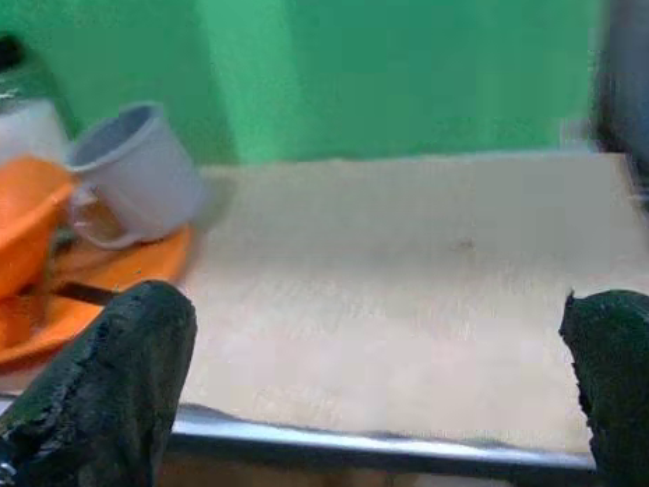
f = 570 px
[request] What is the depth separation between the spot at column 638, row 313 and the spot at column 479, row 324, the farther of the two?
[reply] About 23.5 cm.
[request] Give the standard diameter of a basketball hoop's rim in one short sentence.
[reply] A standard basketball rim is 18 inches (about 46 cm) in diameter.
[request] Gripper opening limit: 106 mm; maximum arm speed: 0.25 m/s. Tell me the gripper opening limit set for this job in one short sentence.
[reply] The gripper opening limit is 106 mm.
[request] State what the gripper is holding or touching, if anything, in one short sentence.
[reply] The gripper doesn't appear to be holding anything; its fingers are open with nothing between them.
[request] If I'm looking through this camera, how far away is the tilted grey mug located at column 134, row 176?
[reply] About 41.8 cm.
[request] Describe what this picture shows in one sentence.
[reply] A light tan surface in front of a green backdrop, with a tilted pale mug and orange dishes on the left and two dark gripper fingers in the foreground.
